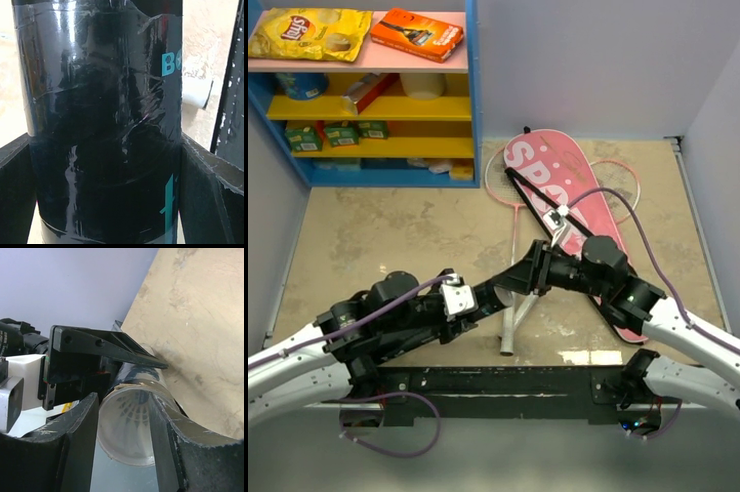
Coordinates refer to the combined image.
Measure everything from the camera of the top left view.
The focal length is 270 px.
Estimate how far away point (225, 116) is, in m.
0.302
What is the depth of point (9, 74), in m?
0.357
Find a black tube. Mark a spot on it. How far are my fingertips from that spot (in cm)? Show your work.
Where the fingertips would meet: at (108, 133), depth ~ 14.8 cm
Black tube: at (98, 45), depth ~ 8.0 cm
Forward = object depth - fingertip depth = 8.0 - 14.8 = -6.8 cm
Right of the fingertips ~ 0.1 cm
Down from the fingertips ~ -3.7 cm
Distance = sqrt(forward**2 + right**2 + down**2) = sqrt((-6.8)**2 + 0.1**2 + (-3.7)**2) = 7.7 cm
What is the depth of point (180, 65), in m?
0.100
